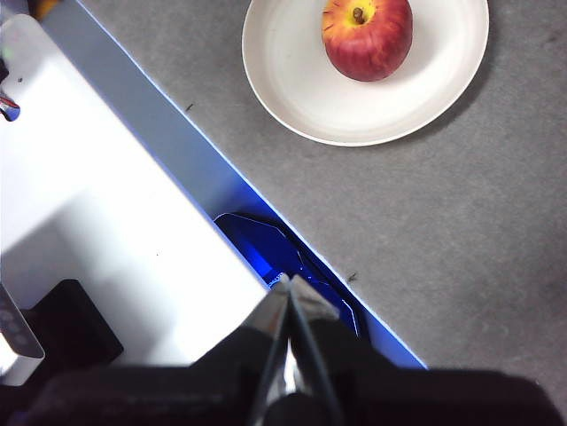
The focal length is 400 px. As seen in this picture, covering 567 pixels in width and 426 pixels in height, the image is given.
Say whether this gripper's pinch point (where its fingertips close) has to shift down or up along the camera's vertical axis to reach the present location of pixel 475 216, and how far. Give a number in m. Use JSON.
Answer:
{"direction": "up", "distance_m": 0.023}

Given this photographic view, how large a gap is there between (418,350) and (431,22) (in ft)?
0.881

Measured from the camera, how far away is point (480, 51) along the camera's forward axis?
308 mm

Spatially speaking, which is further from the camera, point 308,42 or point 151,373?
point 308,42

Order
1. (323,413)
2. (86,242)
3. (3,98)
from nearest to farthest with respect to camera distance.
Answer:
(323,413) < (86,242) < (3,98)

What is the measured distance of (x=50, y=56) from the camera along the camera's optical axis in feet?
1.421

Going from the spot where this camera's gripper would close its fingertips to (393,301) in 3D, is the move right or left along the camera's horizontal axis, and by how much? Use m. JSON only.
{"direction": "right", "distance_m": 0.081}

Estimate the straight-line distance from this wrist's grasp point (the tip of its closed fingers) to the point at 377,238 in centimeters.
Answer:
20.4

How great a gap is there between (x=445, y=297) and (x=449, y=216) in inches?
2.47

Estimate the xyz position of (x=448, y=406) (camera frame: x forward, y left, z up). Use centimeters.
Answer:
(5.3, -2.1, -2.6)

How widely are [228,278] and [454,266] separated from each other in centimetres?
18.6

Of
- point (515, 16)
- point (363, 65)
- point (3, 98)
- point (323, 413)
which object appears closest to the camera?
point (323, 413)

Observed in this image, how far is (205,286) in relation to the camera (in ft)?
1.155

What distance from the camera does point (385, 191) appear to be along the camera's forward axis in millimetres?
330

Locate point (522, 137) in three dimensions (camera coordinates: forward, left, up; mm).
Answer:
(314, -181, 58)

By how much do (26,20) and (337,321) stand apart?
0.528 m

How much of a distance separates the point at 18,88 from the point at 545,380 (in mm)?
562

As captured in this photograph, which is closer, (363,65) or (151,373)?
(151,373)

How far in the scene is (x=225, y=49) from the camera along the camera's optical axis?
0.385 m

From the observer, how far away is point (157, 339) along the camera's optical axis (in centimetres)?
35.7

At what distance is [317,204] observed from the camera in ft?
1.117

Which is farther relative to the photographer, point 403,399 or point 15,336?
point 15,336

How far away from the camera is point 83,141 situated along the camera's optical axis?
1.329ft

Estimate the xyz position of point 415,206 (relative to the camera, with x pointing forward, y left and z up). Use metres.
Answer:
(0.323, -0.101, 0.004)

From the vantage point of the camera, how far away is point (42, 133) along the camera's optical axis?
0.418 m

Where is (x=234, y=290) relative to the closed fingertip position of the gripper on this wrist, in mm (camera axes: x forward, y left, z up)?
(212, 49, -42)

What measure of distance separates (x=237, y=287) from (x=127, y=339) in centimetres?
11.6
